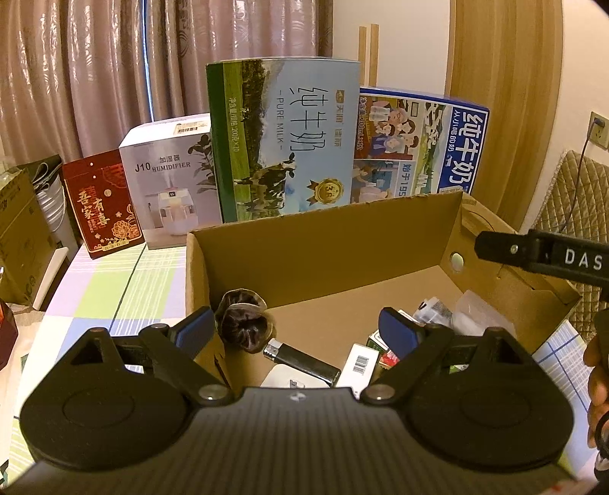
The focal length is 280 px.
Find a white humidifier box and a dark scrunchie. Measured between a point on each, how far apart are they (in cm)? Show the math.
White humidifier box: pixel (168, 183), depth ≈ 36.7 cm
Dark scrunchie: pixel (244, 324), depth ≈ 28.2 cm
Offset in the image plane ≈ 21.1 cm
Depth offset = 36.7 − 28.2 = 8.5 cm
Total distance = √(offset in the image plane² + depth offset²) = √(21.1² + 8.5²) = 22.7 cm
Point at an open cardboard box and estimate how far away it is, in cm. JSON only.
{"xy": [324, 251], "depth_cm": 30.8}
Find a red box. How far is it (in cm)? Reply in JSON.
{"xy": [101, 202], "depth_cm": 36.3}
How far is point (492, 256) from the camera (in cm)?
14.5
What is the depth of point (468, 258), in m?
0.335
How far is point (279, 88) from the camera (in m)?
0.323
